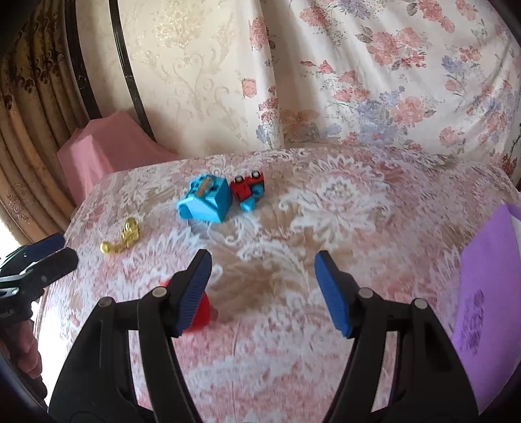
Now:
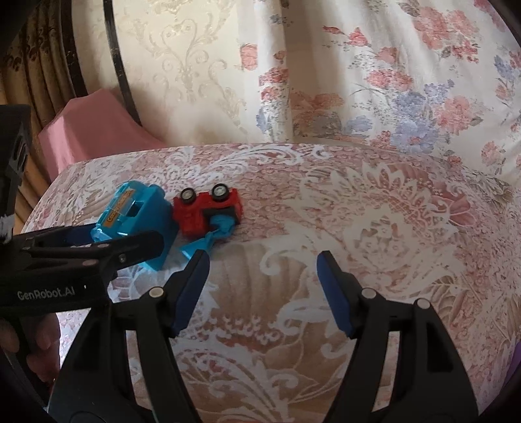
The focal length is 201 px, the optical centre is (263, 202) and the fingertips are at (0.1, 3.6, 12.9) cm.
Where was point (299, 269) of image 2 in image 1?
[297, 205]
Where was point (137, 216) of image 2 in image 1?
[217, 190]
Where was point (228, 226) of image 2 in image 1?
[261, 191]
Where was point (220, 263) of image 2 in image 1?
[259, 209]
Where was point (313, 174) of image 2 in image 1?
[299, 164]
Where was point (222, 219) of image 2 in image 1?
[258, 187]
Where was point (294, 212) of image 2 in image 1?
[292, 183]
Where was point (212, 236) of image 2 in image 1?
[254, 196]
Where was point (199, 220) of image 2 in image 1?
[247, 189]
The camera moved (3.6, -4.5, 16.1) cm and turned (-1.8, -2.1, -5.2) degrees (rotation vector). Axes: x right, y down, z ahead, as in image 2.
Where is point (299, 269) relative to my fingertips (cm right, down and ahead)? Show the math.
In image 1: (297, 205)
Lens distortion: small
With the camera's turn undone = (297, 205) rotated by (1.8, 2.1, 5.2) degrees = (304, 202)
Shift in y = 202 - 269 = -67 px
Pixels from centre = 202 - 202 = 0 px
Depth = (focal length * move down - pixels from centre * move ahead) / shift = (201 * (-4.5) - 0 * 16.1) / (-67) = (-904.5 - 0) / (-67) = -904.5 / (-67) = 13.5 cm
Right of the camera ~ 2.6 cm
Down from the camera ~ 4.7 cm
Offset = (right, down, depth) - fingertips = (2.6, 4.7, 13.5) - (0.1, 3.6, 12.9) = (2.5, 1.1, 0.6) cm
Is that point where the fingertips would close? maybe
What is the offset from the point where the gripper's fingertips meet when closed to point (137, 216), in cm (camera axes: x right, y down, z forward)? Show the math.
In image 1: (217, 190)
Lens distortion: too large to triangulate
Depth ~ 11.7 cm
Right of the camera ~ -8.6 cm
Down from the camera ~ 0.9 cm
Offset = (right, down, depth) - fingertips = (-8.6, 0.9, 11.7) - (0.1, 3.6, 12.9) = (-8.7, -2.7, -1.2) cm
Is that point where the fingertips would close? no
